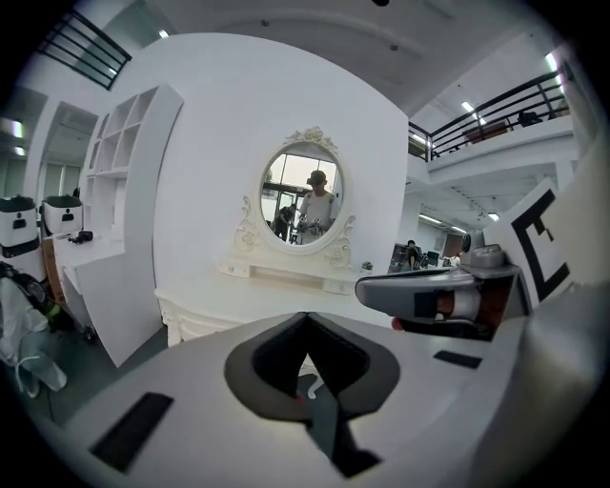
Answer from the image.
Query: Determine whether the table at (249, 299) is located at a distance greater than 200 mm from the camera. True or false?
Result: True.
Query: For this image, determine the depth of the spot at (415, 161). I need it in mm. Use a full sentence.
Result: The scene depth at the spot at (415, 161) is 2320 mm.
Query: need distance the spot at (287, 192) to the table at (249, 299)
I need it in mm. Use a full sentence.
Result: The real-world distance between the spot at (287, 192) and the table at (249, 299) is approximately 575 mm.
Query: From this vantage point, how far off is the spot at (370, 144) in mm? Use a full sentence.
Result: The spot at (370, 144) has a depth from the camera of 711 mm.
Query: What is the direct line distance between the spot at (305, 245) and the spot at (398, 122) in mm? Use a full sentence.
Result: Taking depth into account, the spot at (305, 245) and the spot at (398, 122) are 1065 mm apart.
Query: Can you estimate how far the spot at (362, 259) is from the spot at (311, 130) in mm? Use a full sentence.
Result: As the crow flies, the spot at (311, 130) to the spot at (362, 259) is 792 mm.
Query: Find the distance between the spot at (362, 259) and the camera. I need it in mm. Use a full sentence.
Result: The spot at (362, 259) has a depth from the camera of 816 mm.
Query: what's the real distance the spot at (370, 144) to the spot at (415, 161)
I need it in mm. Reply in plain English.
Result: Straight-line distance, the spot at (370, 144) to the spot at (415, 161): 2730 mm.
